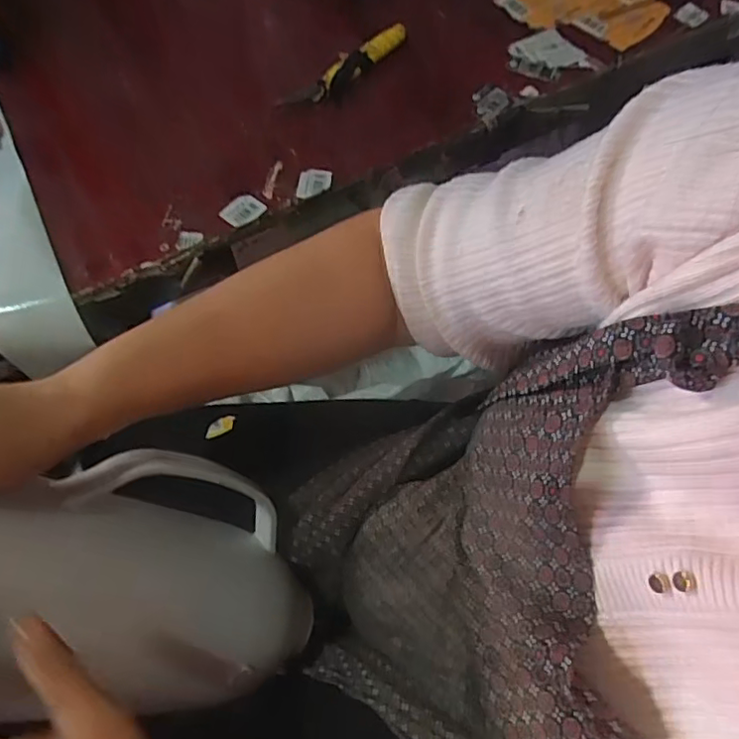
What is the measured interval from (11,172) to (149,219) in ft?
0.44

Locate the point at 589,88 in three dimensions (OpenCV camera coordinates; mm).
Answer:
(225, -286, 595)

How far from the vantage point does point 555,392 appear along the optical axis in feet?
0.98

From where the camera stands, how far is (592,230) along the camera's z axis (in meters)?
0.26

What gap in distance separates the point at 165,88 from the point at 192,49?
3.05 inches

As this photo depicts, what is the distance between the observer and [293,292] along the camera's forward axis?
337 millimetres

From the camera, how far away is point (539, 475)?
275 millimetres

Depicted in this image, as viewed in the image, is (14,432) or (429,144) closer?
(14,432)

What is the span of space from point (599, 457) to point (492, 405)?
0.09 m

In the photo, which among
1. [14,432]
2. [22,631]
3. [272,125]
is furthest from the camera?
[272,125]

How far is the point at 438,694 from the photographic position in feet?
1.32

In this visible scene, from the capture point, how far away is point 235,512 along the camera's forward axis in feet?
1.55

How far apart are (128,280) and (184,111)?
209 mm

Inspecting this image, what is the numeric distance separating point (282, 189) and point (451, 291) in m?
0.26

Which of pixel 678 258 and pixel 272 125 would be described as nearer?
pixel 678 258

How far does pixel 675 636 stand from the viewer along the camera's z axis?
0.772 ft

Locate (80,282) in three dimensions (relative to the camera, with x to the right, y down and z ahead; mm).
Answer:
(-234, -71, 479)

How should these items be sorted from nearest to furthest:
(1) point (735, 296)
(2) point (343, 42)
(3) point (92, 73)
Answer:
(1) point (735, 296) < (3) point (92, 73) < (2) point (343, 42)

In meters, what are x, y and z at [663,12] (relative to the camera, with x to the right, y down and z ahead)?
(0.316, -0.384, 0.627)

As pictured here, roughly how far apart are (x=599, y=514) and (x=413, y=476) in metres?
0.22

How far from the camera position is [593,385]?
276mm

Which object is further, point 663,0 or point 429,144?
point 663,0

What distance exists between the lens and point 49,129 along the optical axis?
0.58 m
